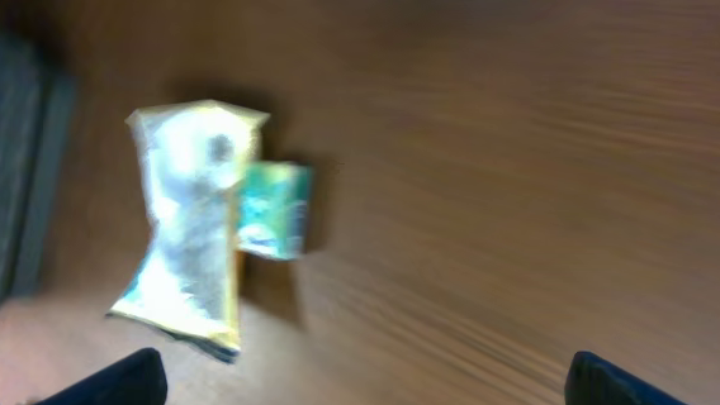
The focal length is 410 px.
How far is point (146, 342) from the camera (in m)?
0.447
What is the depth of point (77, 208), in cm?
51.0
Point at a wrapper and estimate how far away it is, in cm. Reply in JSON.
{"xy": [197, 138], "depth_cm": 35.4}
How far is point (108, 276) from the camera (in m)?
0.479
